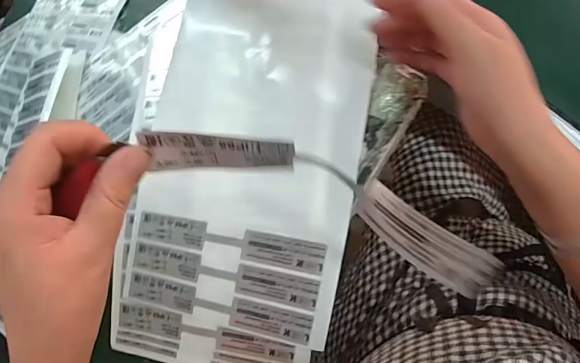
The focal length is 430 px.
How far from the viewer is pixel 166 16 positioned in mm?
410

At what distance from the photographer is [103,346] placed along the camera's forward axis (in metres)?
0.37

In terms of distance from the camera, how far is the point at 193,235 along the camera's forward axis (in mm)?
359

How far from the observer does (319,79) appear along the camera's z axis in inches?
13.71

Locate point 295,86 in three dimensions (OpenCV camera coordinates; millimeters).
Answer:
(4, -79, 353)

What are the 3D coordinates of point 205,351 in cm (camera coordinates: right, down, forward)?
(-7.3, 14.3, 34.0)

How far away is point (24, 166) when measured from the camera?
15.1 centimetres

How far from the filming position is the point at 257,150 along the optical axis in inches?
7.13

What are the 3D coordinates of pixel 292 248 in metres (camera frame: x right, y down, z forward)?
(0.002, 0.052, 0.330)

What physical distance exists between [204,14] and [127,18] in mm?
107

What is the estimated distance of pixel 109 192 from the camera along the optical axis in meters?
0.17

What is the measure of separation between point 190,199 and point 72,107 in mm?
187

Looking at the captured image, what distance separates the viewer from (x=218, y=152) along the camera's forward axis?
18.6 cm

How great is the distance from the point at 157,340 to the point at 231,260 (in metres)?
0.11

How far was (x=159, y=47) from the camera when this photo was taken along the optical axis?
406 millimetres
